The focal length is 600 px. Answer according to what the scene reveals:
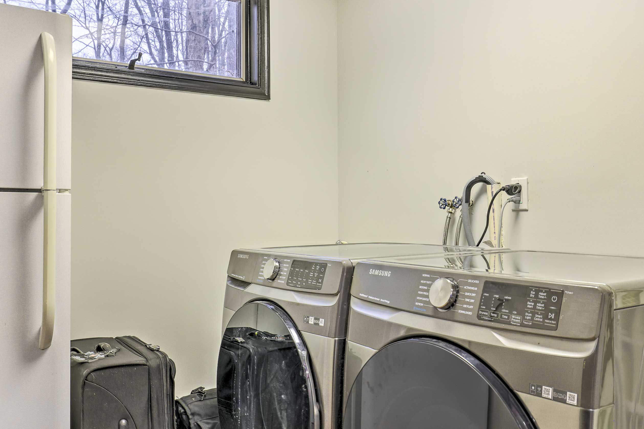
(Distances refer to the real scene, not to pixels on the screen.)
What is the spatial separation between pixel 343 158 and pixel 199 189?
735 millimetres

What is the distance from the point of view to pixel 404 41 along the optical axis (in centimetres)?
252

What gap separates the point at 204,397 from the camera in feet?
7.52

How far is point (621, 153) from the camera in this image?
5.70 ft

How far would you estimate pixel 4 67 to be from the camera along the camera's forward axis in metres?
1.46

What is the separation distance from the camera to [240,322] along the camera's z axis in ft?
6.12

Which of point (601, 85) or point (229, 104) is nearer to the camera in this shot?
point (601, 85)

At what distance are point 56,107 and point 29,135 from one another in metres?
0.10

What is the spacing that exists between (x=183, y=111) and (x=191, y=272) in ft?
2.24

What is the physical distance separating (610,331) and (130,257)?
1.89 metres

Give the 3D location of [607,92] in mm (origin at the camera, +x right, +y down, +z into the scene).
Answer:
(847, -362, 1769)

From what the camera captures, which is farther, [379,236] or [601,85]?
[379,236]

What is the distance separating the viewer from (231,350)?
1.90 meters

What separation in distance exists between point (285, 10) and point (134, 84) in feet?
2.68

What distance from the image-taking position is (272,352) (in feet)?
5.56

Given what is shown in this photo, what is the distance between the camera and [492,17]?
2.14 metres

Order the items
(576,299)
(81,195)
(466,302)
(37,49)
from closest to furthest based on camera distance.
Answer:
(576,299) → (466,302) → (37,49) → (81,195)

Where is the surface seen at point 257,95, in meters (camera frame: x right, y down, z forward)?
(-0.29, -0.53, 2.69)

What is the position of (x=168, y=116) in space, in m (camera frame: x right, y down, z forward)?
(-0.64, -0.41, 2.48)

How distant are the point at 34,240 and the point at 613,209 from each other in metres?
1.60

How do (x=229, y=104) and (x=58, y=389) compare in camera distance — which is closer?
(x=58, y=389)

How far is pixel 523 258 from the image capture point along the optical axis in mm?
1558

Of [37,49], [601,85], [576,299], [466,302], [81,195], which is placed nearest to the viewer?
[576,299]
